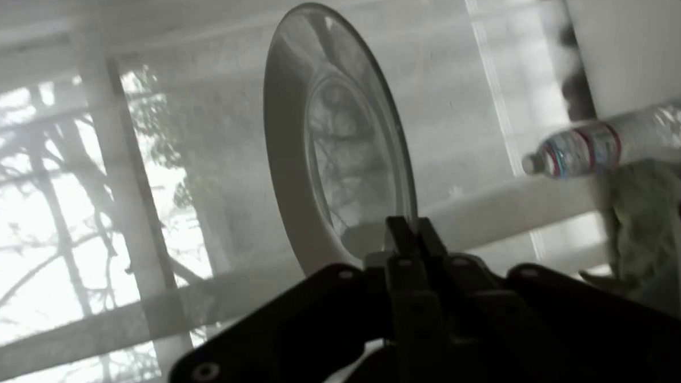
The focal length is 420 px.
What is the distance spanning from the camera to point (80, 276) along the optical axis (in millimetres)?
437

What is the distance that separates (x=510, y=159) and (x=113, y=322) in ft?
1.561

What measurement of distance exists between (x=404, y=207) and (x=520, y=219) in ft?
1.107

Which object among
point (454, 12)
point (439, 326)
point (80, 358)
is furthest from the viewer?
point (454, 12)

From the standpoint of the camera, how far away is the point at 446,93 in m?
0.500

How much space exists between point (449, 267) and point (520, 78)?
0.452 m

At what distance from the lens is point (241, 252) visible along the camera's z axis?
0.454 metres

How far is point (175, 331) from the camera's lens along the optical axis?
0.440 metres

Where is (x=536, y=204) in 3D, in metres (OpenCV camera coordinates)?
(0.229, 0.015, 0.495)

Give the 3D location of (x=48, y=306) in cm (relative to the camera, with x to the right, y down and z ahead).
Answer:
(-30.4, 12.0, 43.2)

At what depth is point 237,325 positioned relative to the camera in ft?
0.323

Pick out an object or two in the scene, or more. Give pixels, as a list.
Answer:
- plate (349, 142)

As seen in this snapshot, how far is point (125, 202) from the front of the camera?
0.447 meters

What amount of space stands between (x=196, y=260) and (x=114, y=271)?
86 millimetres

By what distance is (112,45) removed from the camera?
46.3cm

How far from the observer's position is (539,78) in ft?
1.671

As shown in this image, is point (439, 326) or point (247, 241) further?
point (247, 241)

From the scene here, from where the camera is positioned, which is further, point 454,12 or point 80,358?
point 454,12
